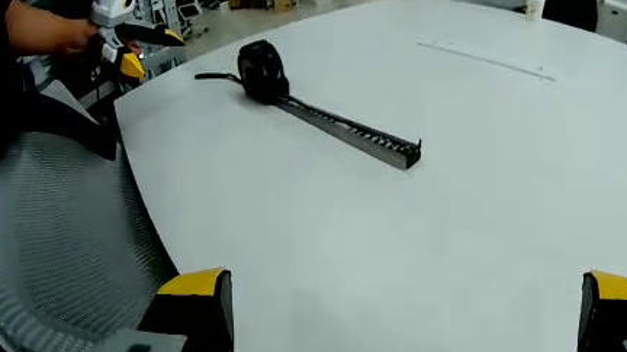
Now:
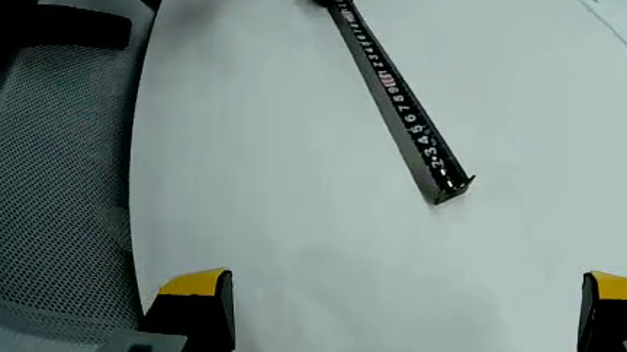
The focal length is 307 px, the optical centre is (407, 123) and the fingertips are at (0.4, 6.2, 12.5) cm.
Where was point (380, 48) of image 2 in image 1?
[326, 112]
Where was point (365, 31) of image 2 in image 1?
[310, 108]
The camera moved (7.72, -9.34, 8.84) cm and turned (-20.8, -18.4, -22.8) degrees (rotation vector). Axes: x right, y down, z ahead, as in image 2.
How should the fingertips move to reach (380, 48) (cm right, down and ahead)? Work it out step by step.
In image 1: (326, 112)
Lens distortion: small
Without the rotation = (326, 112) rotated by (20.8, 18.4, 22.8) degrees = (457, -16)
Parallax in x = 457 - 380 = 77 px
Pixels from centre = 457 - 407 = 50 px
Depth = (focal length * move right - pixels from centre * move ahead) / parallax = (307 * 7.72 - 50 * 8.84) / 77 = (2370.04 - 442) / 77 = 1928.04 / 77 = 25.0 cm
Right of the camera: about -2.3 cm
Down from the camera: about -6.3 cm
From the fingertips = (right, down, depth) - fingertips = (-2.3, -6.3, 25.0) - (0.4, 6.2, 12.5) = (-2.7, -12.5, 12.5) cm
Between the fingers? no
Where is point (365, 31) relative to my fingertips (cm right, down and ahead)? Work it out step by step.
In image 1: (310, 108)
Lens distortion: small
Without the rotation = (310, 108) rotated by (20.8, 18.4, 22.8) degrees = (443, -26)
Parallax in x = 443 - 365 = 78 px
Pixels from centre = 443 - 407 = 36 px
Depth = (focal length * move right - pixels from centre * move ahead) / parallax = (307 * 7.72 - 36 * 8.84) / 78 = (2370.04 - 318.24) / 78 = 2051.8 / 78 = 26.3 cm
Right of the camera: about -3.8 cm
Down from the camera: about -8.3 cm
From the fingertips = (right, down, depth) - fingertips = (-3.8, -8.3, 26.3) - (0.4, 6.2, 12.5) = (-4.2, -14.5, 13.8) cm
Between the fingers? no
